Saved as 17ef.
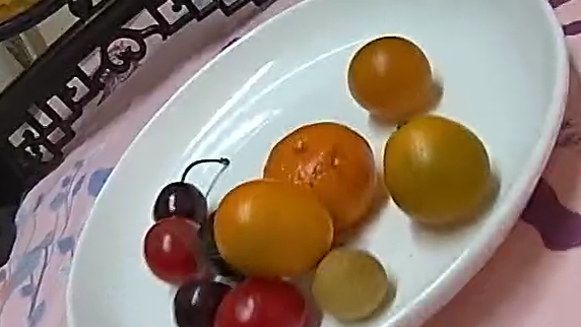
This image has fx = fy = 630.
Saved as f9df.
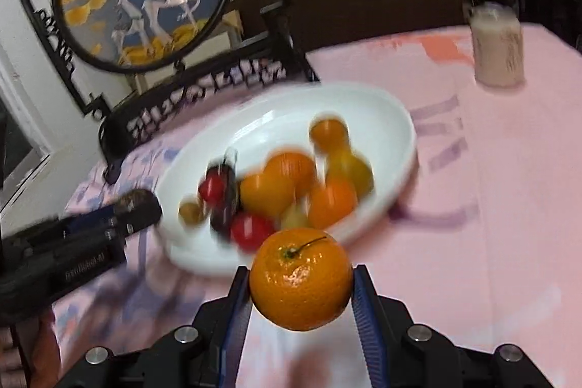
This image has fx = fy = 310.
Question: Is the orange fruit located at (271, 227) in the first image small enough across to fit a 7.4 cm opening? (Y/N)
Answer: Y.

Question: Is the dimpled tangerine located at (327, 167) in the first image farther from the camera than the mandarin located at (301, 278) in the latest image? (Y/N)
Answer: Y.

